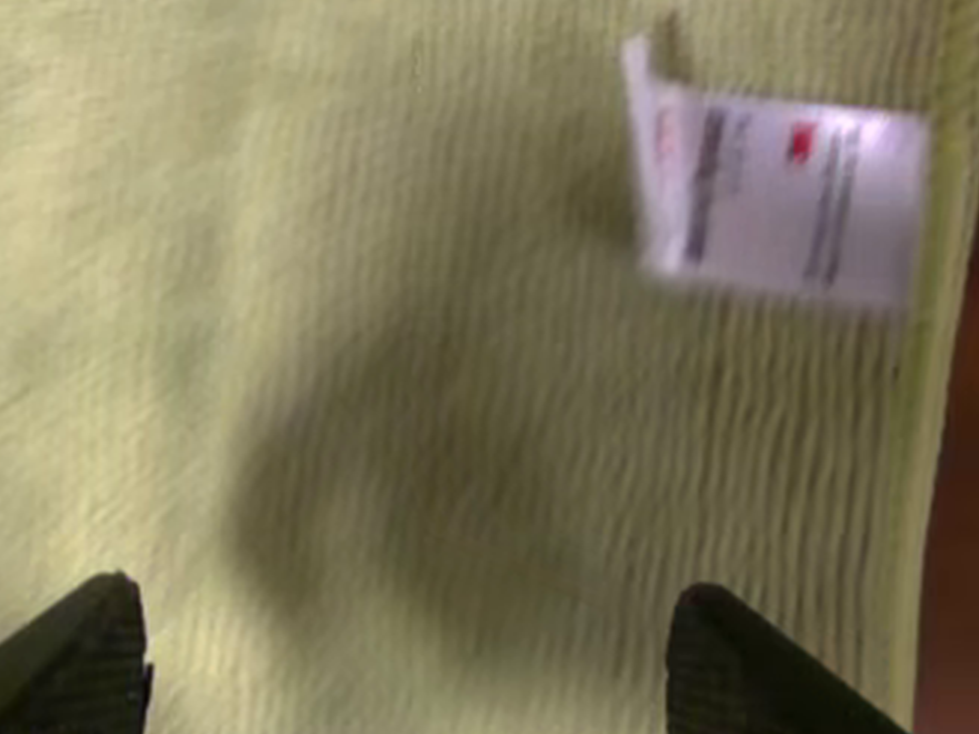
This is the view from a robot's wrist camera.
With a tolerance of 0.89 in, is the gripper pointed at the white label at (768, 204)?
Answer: No.
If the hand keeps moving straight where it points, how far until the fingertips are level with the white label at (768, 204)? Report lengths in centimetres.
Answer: 3.5 cm.
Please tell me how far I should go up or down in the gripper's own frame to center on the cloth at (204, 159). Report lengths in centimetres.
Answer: Up by 3.8 cm.
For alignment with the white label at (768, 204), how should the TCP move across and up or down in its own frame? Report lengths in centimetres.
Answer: Right by 4.2 cm; up by 3.5 cm.
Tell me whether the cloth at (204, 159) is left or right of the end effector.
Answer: Left.
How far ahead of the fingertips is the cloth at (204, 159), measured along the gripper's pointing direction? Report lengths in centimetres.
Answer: 4.4 cm.
